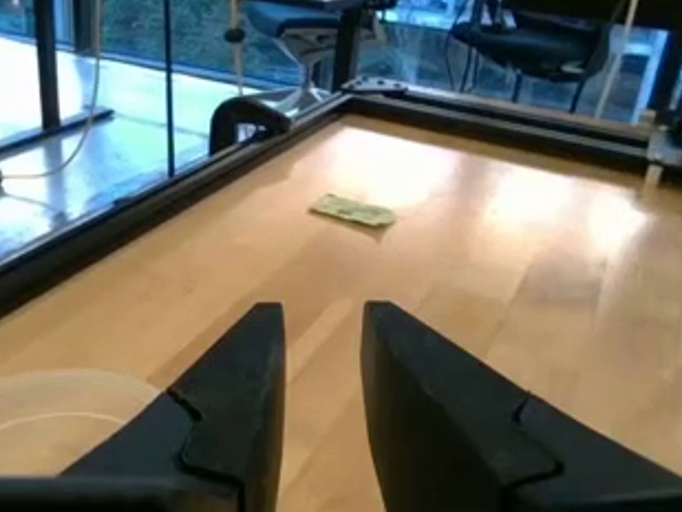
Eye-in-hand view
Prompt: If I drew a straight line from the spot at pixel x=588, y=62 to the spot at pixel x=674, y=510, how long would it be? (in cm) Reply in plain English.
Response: A straight line from the spot at pixel x=588, y=62 to the spot at pixel x=674, y=510 would be 281.7 centimeters long.

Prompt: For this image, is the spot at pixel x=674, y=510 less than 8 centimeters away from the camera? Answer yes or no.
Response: Yes.

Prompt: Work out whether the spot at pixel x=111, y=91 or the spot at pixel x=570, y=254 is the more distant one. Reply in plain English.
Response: For the spot at pixel x=111, y=91 versus the spot at pixel x=570, y=254, the deeper object is the spot at pixel x=111, y=91.

